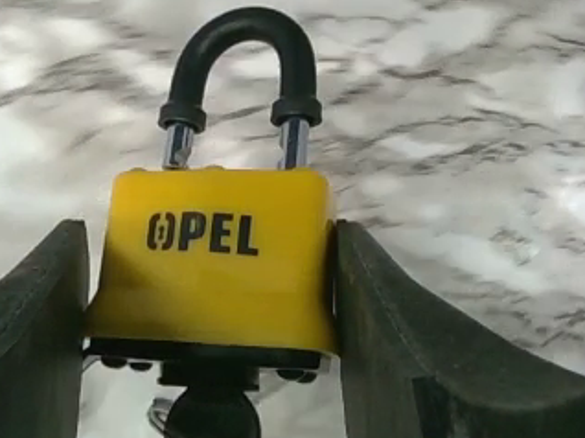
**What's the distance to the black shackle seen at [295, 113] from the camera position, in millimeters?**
~150 millimeters

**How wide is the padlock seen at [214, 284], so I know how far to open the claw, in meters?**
~0.042 meters

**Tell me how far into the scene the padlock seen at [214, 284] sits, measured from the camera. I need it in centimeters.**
~12.7 centimeters

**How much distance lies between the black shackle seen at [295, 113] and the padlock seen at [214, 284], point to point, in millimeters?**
~42 millimeters

